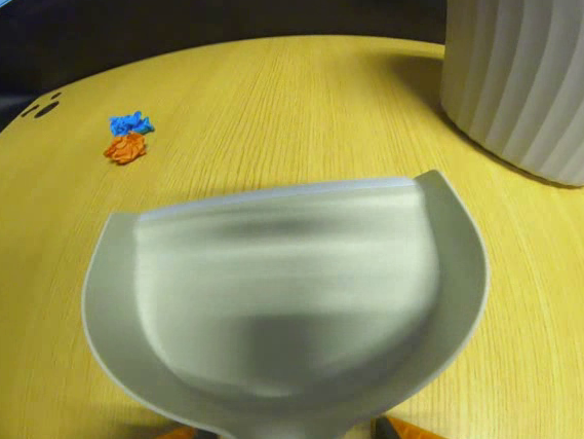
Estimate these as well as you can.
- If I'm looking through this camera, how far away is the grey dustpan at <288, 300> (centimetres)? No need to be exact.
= 16
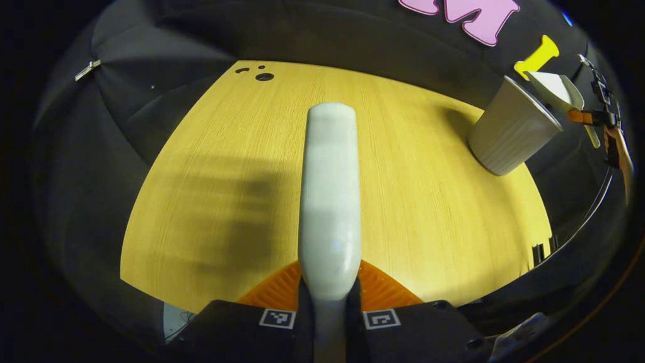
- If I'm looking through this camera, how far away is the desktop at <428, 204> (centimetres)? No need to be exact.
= 33
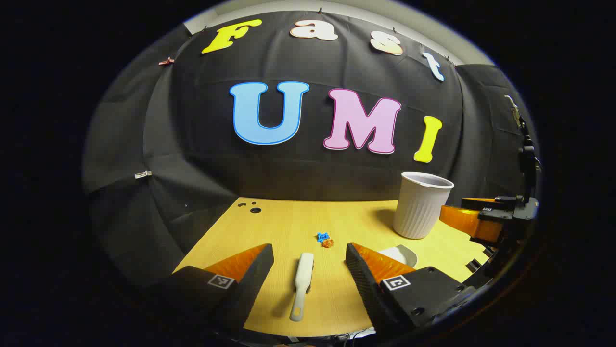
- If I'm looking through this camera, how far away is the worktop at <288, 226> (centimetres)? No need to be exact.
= 56
